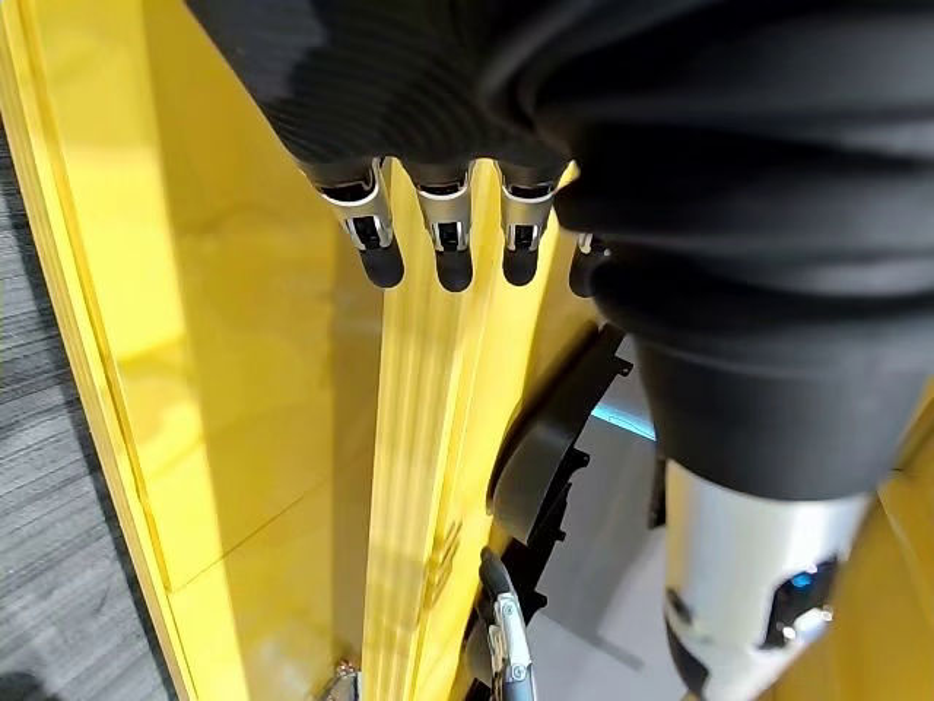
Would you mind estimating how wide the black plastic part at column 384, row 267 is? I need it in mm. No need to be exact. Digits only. 13
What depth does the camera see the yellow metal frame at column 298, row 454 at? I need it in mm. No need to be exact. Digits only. 651
